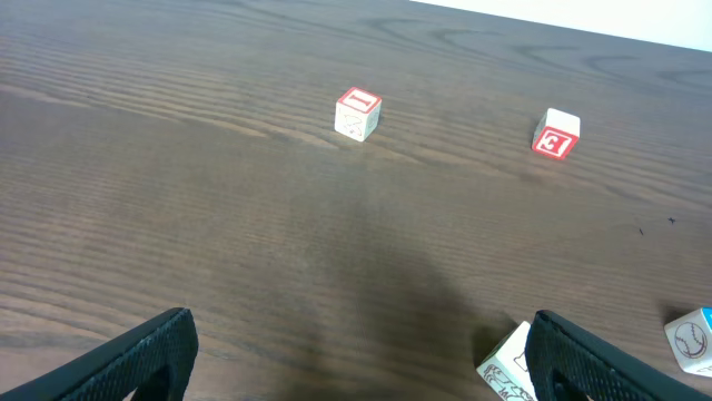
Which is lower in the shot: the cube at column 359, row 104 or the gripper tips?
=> The gripper tips are lower in the shot.
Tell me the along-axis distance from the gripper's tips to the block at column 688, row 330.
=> Close to 0.093 m.
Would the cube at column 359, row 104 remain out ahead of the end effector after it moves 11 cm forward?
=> Yes
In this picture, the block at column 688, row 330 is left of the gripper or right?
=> That's right.
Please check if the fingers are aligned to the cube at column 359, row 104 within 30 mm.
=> Yes
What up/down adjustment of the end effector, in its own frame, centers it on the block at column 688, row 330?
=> Move the gripper 0.096 m down.
